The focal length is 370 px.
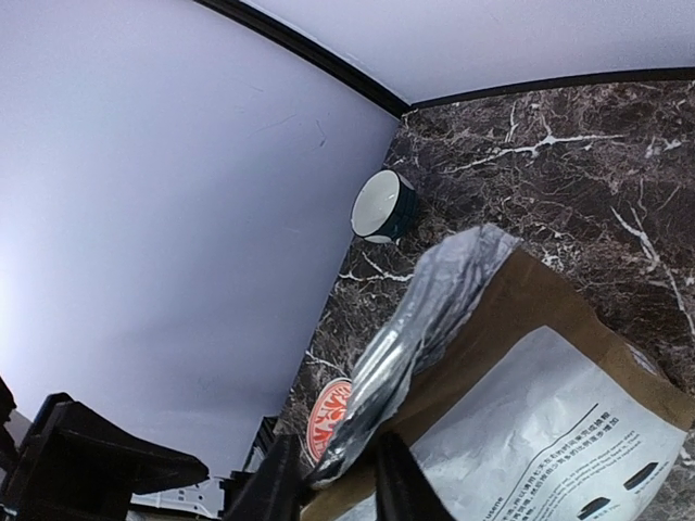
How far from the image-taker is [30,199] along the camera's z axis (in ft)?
1.521

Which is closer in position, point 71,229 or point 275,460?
point 275,460

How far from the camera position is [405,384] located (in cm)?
7.6

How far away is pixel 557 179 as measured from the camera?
0.373 meters

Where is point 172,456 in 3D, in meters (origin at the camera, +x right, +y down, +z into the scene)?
(-0.073, 0.086, 0.137)

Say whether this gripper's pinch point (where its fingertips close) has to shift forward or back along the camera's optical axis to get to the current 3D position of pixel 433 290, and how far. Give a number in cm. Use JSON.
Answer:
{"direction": "back", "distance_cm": 2.1}

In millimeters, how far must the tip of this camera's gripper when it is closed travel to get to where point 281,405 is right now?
717

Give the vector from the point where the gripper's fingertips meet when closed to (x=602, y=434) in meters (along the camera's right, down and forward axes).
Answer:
(0.097, 0.012, 0.009)

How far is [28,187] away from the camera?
1.504ft

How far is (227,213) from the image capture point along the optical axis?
2.072ft

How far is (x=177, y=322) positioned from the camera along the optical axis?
621 millimetres

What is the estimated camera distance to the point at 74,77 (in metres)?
0.460

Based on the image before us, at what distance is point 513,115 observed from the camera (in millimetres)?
458

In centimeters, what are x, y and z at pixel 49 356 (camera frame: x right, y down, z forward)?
(-51.6, 17.0, 51.3)

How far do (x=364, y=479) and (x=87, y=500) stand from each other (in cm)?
15.8

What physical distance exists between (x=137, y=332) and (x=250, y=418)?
29.7 cm

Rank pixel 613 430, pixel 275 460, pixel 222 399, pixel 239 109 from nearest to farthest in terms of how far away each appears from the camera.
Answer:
pixel 275 460 → pixel 613 430 → pixel 239 109 → pixel 222 399

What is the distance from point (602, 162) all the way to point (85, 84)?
748 millimetres

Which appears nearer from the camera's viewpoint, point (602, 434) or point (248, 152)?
point (602, 434)

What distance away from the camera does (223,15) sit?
555mm

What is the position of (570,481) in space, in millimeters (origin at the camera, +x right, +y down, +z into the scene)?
(96, 90, 114)

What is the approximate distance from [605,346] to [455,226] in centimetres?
40.3

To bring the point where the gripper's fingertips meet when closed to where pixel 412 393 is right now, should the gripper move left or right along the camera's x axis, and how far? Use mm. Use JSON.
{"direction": "right", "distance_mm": 18}

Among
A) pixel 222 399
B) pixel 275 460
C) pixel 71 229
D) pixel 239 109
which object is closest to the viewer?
pixel 275 460

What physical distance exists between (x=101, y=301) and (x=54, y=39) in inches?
18.40

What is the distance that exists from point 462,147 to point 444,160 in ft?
0.120

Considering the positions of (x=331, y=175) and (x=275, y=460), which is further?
(x=331, y=175)
